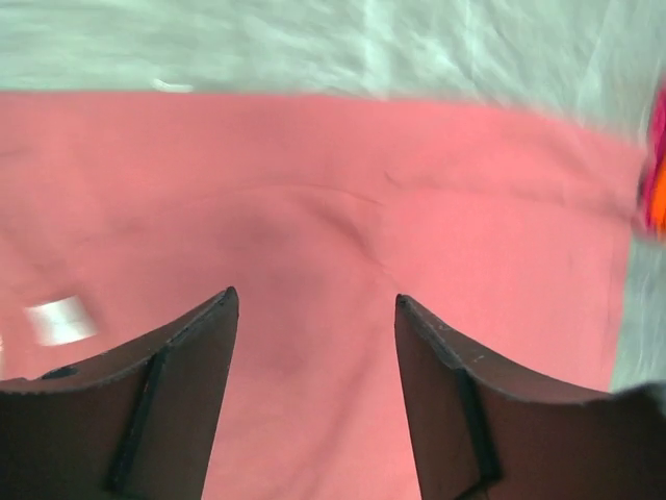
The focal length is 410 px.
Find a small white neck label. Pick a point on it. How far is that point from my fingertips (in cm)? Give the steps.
Where the fingertips would meet: pixel (315, 301), depth ≈ 14.9 cm
Small white neck label: pixel (60, 322), depth ≈ 23.4 cm
Forward = object depth - fingertip depth = 23.4 - 14.9 = 8.5 cm
Right of the fingertips ≈ -15.1 cm
Down from the fingertips ≈ 2.3 cm
Total distance = √(forward² + right² + down²) = √(8.5² + (-15.1)² + 2.3²) = 17.5 cm
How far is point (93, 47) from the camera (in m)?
0.23
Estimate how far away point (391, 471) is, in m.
0.37
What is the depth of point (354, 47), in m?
0.30
